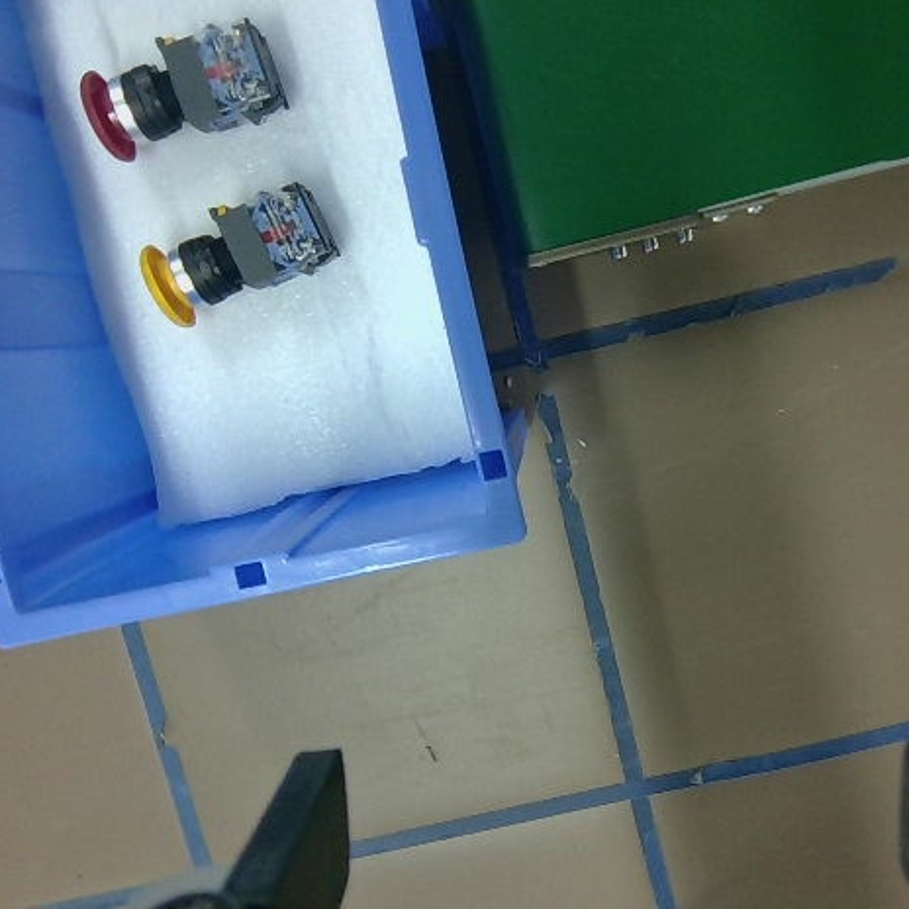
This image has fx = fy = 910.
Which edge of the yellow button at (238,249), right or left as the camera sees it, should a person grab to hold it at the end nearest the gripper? right
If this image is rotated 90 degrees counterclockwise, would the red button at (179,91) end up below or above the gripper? below
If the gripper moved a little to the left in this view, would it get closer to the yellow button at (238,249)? yes
